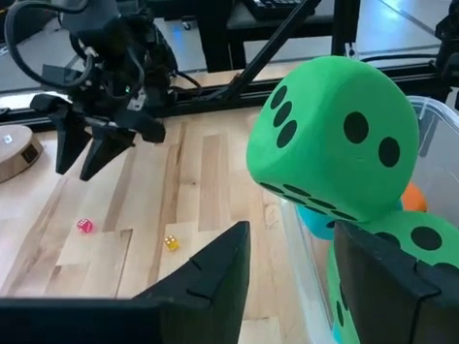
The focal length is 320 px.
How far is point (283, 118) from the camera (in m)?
0.18
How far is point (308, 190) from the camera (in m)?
0.17
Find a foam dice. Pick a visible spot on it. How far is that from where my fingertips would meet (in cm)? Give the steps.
Where the fingertips would meet: pixel (294, 232), depth ≈ 11.0 cm
Foam dice: pixel (333, 153), depth ≈ 15.9 cm
Ahead = object depth - fingertip depth = 15.9 - 11.0 = 4.9 cm
Right of the fingertips ≈ 2.4 cm
Down from the fingertips ≈ -3.1 cm
Distance = sqrt(ahead^2 + right^2 + down^2) = sqrt(4.9^2 + 2.4^2 + (-3.1)^2) = 6.3 cm
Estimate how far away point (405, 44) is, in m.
2.93
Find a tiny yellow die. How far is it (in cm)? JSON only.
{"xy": [171, 241], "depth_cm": 39.5}
